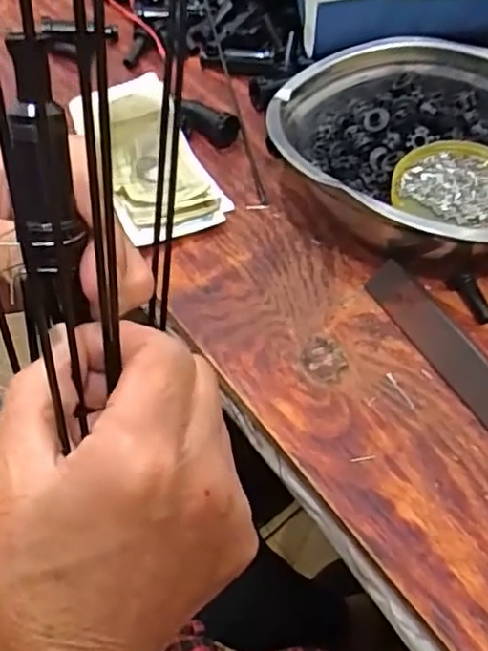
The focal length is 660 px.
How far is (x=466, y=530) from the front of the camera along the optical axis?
0.349 meters

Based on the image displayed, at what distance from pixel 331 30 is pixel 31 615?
1.522ft

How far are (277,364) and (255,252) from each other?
93 millimetres

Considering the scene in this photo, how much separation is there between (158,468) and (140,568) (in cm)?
3.0

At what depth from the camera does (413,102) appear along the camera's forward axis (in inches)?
19.85

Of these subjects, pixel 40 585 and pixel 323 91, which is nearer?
pixel 40 585

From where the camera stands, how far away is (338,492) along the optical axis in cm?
36.0

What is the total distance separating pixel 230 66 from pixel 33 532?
0.497m

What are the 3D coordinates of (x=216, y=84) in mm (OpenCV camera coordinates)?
(-24, -209, 581)

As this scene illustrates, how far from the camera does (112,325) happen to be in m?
0.226

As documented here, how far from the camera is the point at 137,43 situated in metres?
0.604

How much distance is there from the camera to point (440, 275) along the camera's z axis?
0.456m

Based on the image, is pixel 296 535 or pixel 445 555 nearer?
pixel 445 555

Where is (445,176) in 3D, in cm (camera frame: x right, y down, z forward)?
(13.9, -10.3, 46.1)

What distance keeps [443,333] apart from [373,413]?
0.236ft

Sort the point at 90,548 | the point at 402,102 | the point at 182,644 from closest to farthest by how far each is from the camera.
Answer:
the point at 90,548, the point at 182,644, the point at 402,102

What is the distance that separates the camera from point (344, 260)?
18.13 inches

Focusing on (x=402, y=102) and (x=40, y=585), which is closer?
(x=40, y=585)

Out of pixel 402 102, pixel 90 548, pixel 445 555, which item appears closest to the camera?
pixel 90 548

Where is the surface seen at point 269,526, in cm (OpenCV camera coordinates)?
(4.4, 34.5, 111.4)

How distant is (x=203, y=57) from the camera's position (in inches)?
23.42

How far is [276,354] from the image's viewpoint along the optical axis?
41.5 cm

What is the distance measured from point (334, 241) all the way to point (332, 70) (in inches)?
5.47
